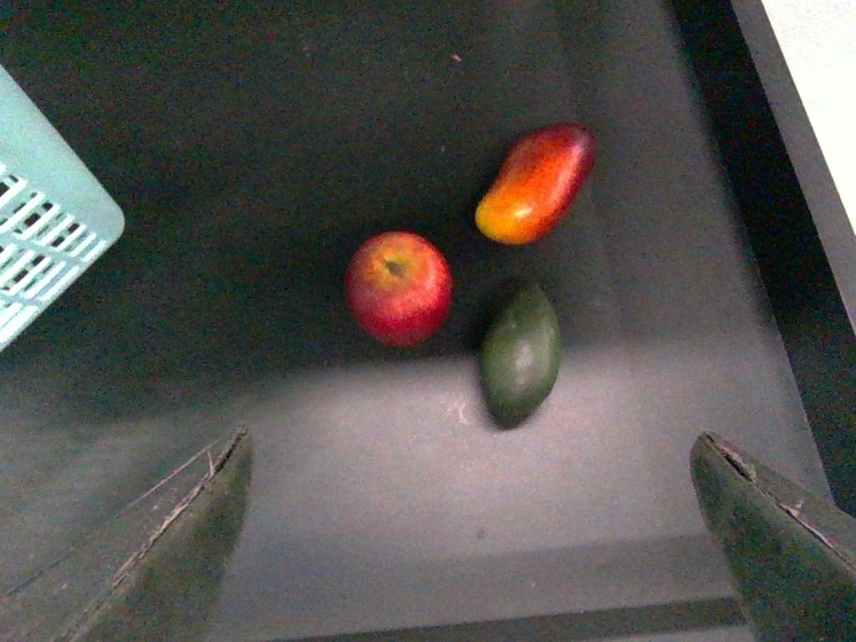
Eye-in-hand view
How far must the jaws travel forward to reach the level of the red apple located at (399, 277) in cm?
Answer: About 25.3 cm.
Relative to where the hand is now, is the red apple located at (399, 277) left or right?
Answer: Left.
